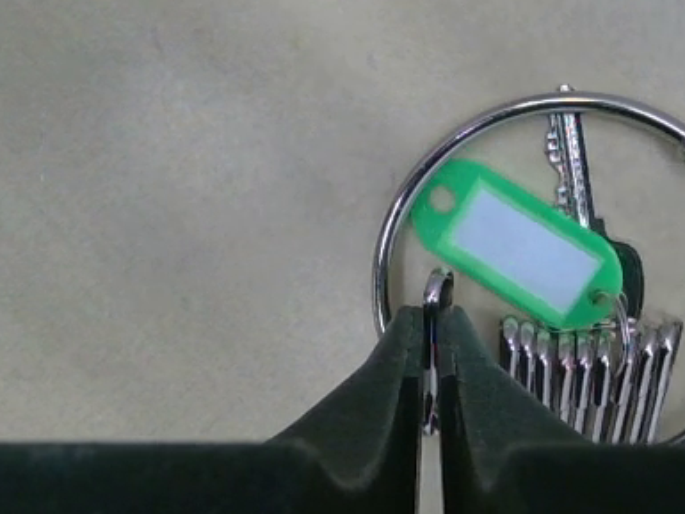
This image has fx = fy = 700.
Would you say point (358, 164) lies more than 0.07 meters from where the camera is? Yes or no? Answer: yes
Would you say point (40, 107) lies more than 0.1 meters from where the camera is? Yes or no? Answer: yes
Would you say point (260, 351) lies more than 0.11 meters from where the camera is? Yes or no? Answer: yes
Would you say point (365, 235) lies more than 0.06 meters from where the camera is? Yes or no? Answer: yes
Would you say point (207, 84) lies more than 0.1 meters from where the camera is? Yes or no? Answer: yes
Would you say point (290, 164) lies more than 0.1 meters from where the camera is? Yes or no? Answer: yes
